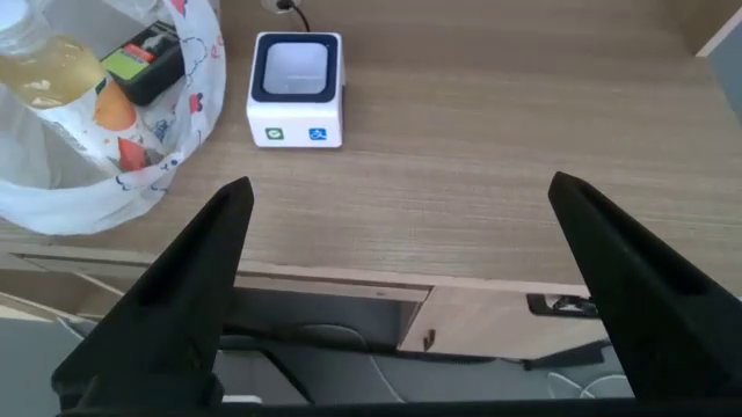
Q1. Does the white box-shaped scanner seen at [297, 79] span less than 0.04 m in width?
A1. No.

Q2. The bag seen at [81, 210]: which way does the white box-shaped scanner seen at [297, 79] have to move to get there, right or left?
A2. Left.

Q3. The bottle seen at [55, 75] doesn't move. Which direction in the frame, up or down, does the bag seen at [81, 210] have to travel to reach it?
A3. Up.

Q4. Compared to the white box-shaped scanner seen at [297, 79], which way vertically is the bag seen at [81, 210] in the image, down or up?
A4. Down.

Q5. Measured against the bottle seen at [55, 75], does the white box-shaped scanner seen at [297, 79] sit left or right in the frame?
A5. Right.

